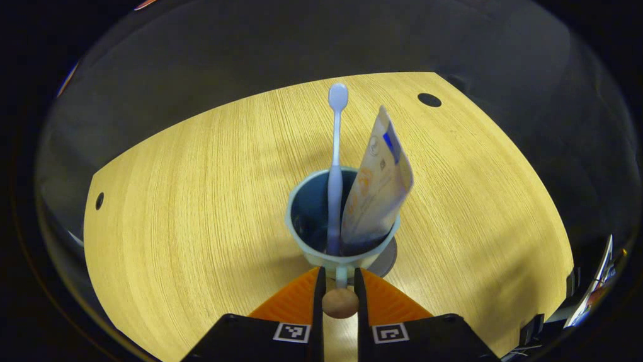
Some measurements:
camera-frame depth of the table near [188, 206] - 30.5 centimetres
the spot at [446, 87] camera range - 42.2 centimetres
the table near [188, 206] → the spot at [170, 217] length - 5.1 centimetres
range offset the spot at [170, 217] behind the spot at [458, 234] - 5.5 centimetres
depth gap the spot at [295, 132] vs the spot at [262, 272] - 12.2 centimetres
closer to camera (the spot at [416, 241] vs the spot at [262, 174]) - The spot at [416, 241]
